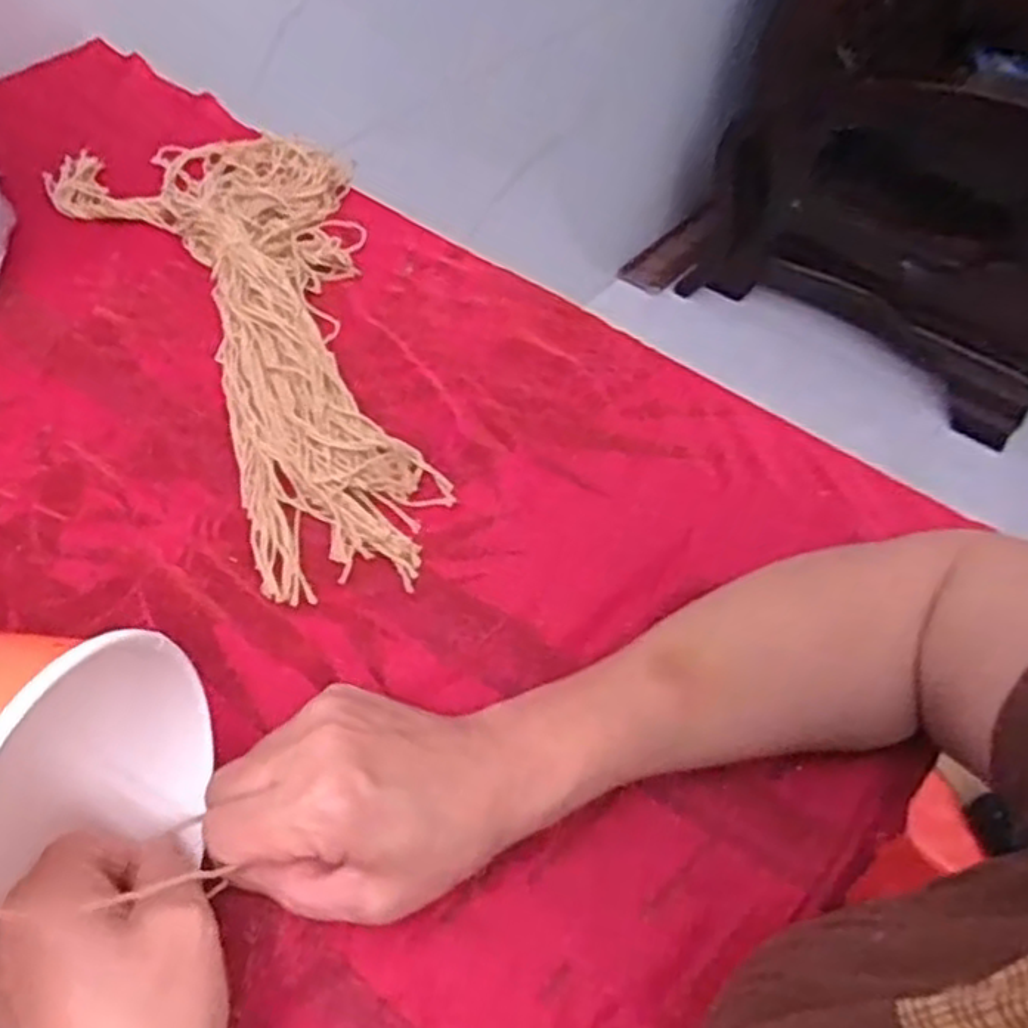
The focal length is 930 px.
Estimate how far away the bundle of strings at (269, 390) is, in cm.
56.3
